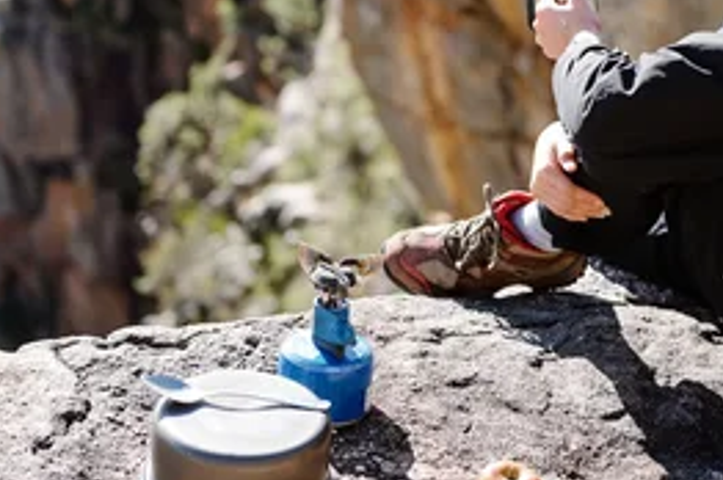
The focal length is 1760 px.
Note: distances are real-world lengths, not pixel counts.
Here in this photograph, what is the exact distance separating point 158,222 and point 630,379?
21.0 meters

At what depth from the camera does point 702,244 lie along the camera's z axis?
11.7 ft

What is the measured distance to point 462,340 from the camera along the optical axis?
4164 mm

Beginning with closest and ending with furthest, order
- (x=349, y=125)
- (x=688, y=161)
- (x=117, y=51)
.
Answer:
1. (x=688, y=161)
2. (x=349, y=125)
3. (x=117, y=51)

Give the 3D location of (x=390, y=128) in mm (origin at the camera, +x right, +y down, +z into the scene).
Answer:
(283, -1092, 17220)

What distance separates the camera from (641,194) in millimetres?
3879

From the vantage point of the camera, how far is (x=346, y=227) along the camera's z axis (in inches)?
758

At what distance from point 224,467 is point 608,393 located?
1.04 m

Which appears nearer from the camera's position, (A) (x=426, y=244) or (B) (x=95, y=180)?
(A) (x=426, y=244)

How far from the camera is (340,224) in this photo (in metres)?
19.4

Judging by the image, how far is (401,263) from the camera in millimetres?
4510

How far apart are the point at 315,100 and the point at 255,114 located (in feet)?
7.16

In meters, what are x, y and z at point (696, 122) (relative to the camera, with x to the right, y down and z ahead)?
(0.61, -0.21, 3.18)

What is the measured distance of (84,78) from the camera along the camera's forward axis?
26.9 meters

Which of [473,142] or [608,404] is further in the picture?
[473,142]

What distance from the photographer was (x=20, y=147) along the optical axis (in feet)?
89.0

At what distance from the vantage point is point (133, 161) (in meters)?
27.1

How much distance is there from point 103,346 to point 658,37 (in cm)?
965

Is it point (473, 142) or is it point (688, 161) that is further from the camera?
point (473, 142)

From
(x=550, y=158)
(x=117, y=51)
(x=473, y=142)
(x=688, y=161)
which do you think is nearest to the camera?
(x=688, y=161)

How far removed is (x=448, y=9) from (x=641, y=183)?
11999mm

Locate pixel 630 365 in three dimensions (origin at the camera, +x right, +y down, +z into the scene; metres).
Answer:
(0.62, 0.29, 4.03)

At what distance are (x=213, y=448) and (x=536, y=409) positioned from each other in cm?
88
